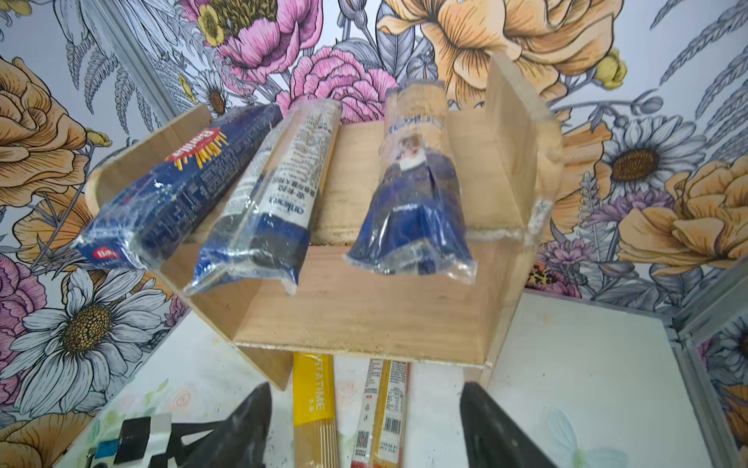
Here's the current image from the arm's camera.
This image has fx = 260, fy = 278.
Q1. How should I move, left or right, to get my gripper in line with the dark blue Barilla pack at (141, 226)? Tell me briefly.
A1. From what I can see, left.

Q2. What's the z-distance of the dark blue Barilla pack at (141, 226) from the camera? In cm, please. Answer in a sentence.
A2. The dark blue Barilla pack at (141, 226) sits about 20.0 cm away.

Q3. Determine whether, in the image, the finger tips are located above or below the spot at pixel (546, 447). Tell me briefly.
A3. In the image, the finger tips are above the spot at pixel (546, 447).

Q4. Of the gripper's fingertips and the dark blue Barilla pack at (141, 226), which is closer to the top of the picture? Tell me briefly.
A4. The dark blue Barilla pack at (141, 226) is nearer the top of the picture than the gripper's fingertips.

